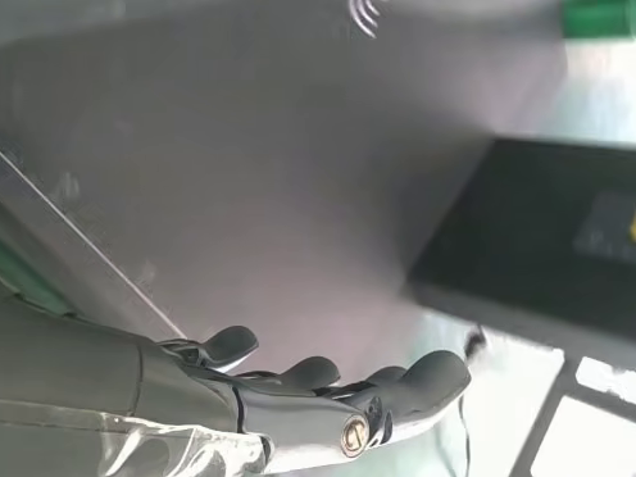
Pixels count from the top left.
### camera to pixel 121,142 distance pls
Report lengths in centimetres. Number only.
20.7

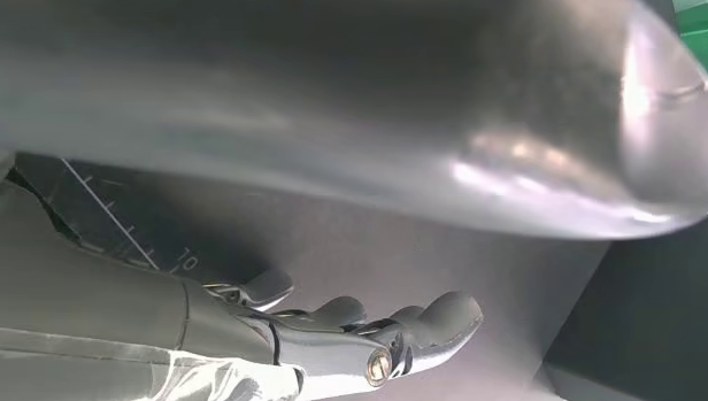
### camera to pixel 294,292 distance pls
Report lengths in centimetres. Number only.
19.0

